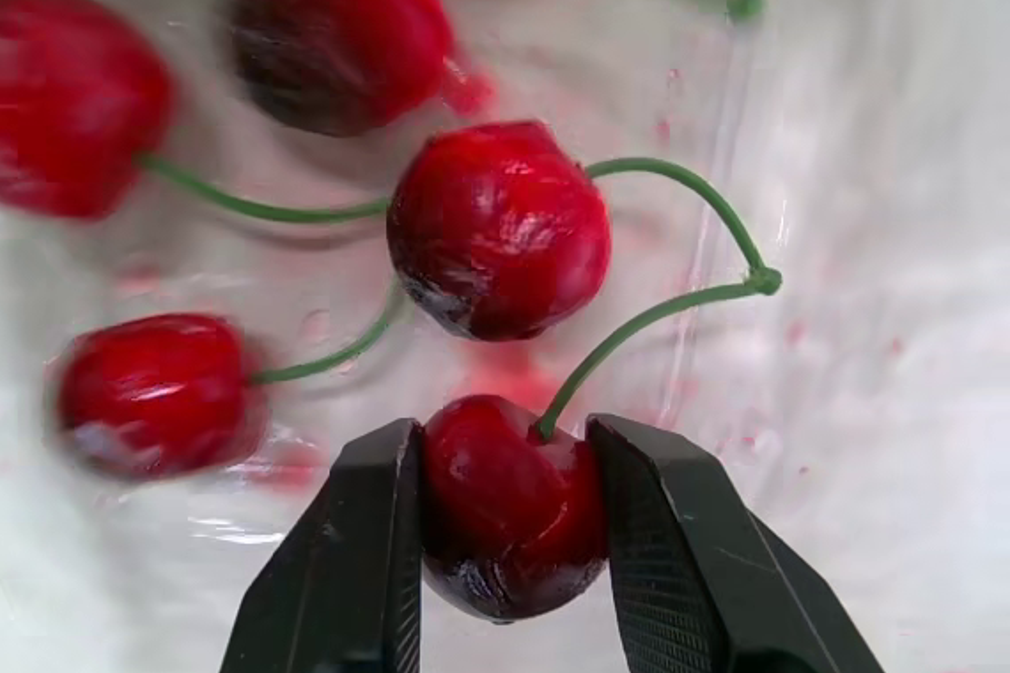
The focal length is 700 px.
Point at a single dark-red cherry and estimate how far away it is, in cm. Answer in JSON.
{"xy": [512, 514], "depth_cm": 8.6}
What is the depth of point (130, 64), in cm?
9.3
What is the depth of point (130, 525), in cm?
12.8
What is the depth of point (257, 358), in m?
0.12
